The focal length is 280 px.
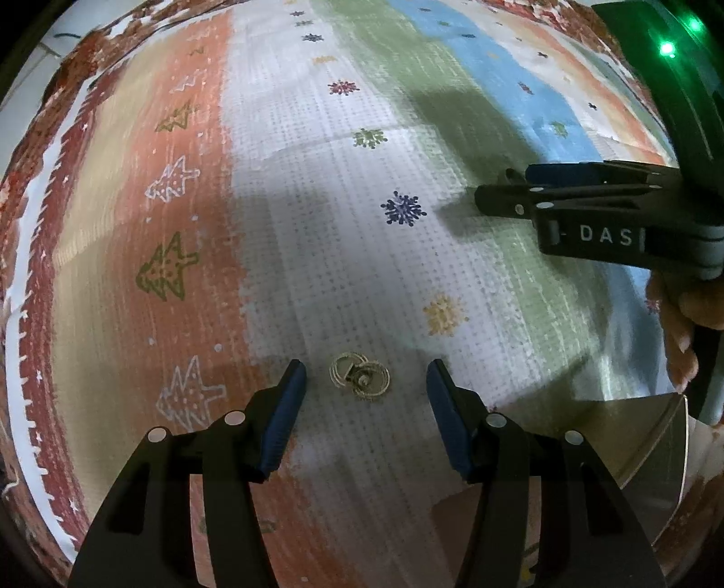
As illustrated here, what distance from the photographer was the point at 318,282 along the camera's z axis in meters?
0.128

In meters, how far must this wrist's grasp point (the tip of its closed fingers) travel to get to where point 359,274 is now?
0.046

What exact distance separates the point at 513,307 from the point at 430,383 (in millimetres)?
65

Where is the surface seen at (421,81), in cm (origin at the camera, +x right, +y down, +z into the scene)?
(4.5, -17.9, 17.4)

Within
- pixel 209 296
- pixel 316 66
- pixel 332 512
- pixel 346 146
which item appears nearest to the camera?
pixel 332 512

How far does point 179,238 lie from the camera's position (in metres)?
0.127

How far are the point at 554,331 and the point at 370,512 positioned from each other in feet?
0.453

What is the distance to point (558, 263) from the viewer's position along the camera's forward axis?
145mm

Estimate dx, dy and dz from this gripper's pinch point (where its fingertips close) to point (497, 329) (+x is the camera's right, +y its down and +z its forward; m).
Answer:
(0.068, -0.019, 0.001)

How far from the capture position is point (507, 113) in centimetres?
17.5

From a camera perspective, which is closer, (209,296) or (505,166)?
(209,296)

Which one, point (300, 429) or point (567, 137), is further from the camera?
point (567, 137)

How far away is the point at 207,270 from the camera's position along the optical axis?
12.4 cm

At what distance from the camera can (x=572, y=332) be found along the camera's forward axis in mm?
135

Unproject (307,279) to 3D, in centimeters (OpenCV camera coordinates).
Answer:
(-2.8, -0.9, 12.8)

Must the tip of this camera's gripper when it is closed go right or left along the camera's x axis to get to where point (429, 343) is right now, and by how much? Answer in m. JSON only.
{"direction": "right", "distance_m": 0.030}

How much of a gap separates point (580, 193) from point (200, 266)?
0.179 meters

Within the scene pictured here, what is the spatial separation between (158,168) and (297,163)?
0.106 m

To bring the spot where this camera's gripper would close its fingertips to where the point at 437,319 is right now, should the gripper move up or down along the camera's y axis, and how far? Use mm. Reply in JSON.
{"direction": "up", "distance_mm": 25}

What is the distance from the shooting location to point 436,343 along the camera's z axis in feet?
0.416

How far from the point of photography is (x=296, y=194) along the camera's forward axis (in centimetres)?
13.8

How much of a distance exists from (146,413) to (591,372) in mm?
261

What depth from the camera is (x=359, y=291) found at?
0.423 feet

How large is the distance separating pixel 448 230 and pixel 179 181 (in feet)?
0.548

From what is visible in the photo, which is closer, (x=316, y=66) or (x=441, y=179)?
(x=441, y=179)

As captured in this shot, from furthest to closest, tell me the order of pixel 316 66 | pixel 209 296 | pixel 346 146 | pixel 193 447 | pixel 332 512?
pixel 316 66
pixel 346 146
pixel 209 296
pixel 332 512
pixel 193 447

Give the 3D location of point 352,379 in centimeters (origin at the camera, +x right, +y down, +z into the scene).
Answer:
(-0.6, 3.5, 11.9)
